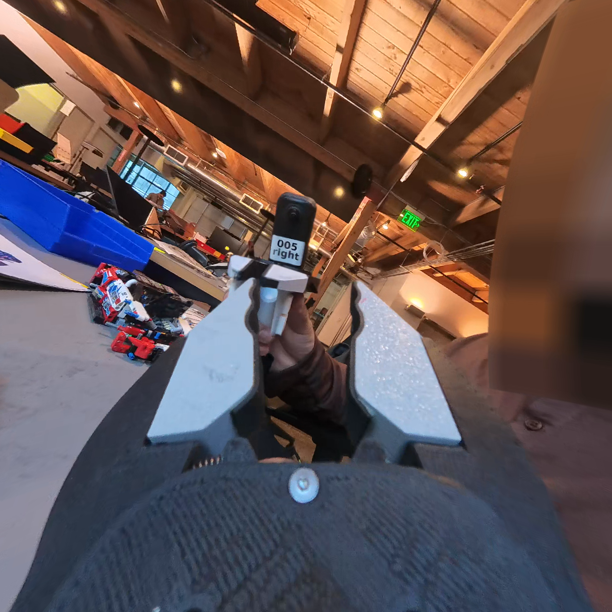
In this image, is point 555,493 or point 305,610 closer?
point 305,610

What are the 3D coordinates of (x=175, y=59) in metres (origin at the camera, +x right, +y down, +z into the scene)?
(-1.880, -3.543, 3.690)

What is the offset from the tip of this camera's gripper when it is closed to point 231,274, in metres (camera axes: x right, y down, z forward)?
(-0.048, -0.006, 0.017)

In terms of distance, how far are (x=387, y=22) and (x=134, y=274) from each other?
131.28 inches

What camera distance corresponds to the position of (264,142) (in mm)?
4179

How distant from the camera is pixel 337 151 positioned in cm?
411.0

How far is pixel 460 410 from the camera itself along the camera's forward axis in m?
0.07

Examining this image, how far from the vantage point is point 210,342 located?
89mm

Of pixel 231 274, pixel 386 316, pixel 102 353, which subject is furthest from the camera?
pixel 102 353

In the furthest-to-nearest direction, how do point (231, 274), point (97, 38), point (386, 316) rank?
point (97, 38) → point (231, 274) → point (386, 316)

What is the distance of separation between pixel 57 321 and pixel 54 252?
330mm

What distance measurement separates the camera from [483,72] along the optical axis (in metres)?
2.09

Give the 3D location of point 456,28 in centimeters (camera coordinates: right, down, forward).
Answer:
(125.0, -230.2, 213.0)

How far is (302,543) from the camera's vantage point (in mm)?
43

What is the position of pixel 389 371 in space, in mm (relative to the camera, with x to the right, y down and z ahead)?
(25, 20, 79)

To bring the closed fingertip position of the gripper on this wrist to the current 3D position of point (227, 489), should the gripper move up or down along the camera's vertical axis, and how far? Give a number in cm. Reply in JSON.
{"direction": "down", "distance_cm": 5.0}

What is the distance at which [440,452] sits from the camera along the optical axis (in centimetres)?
5.9

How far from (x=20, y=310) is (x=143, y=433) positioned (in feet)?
1.19

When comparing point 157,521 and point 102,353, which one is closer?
point 157,521

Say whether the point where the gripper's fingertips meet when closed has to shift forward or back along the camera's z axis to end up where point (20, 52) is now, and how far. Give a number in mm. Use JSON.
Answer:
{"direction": "forward", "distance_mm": 1146}

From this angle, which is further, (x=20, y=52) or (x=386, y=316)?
(x=20, y=52)

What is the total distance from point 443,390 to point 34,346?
352 millimetres

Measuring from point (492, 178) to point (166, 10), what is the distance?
15.130 feet

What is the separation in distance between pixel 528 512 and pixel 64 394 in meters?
0.30

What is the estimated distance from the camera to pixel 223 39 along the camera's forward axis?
11.444 feet

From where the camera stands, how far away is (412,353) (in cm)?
8.6

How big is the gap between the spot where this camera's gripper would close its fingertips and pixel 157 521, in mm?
122
